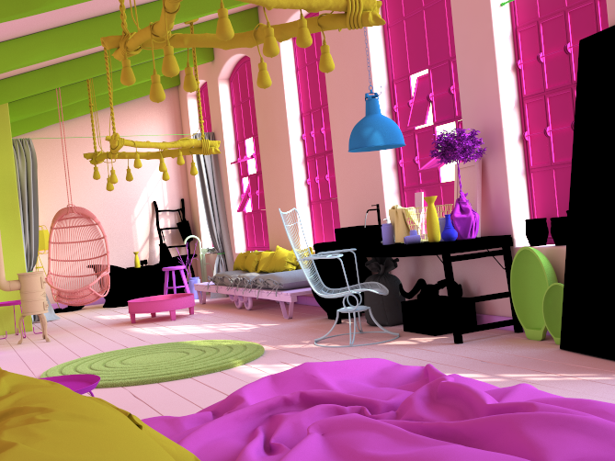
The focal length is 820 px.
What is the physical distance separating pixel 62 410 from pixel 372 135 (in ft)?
19.1

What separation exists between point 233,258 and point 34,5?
7448 mm

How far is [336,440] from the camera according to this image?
2.59 m

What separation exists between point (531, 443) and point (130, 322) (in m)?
8.82

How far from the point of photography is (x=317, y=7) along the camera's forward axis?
5.05 meters

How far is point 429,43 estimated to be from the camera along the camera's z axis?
8036 mm

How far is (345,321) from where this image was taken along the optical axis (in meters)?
8.59

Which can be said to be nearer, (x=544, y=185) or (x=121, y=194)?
(x=544, y=185)

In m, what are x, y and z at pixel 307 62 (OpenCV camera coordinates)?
(0.00, -2.17, 10.56)

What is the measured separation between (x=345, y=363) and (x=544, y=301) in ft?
9.96

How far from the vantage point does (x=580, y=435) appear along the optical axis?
239 cm

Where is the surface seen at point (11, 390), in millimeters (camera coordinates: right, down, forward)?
(-689, 374, 1878)

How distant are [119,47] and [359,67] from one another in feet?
12.6

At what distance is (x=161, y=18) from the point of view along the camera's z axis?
486 centimetres

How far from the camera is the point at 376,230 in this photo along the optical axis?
788 centimetres

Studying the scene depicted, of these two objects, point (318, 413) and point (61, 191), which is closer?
point (318, 413)

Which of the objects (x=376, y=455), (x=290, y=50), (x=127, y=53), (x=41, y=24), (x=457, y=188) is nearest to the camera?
(x=376, y=455)

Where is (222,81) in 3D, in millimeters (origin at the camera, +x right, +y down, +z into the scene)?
(-1382, -2411, 13163)

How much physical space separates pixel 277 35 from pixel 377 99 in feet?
7.13

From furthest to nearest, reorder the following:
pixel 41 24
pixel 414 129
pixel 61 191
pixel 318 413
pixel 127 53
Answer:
pixel 61 191 → pixel 414 129 → pixel 41 24 → pixel 127 53 → pixel 318 413

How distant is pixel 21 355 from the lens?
331 inches

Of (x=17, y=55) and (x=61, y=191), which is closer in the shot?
(x=17, y=55)

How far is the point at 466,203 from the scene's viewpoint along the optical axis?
270 inches
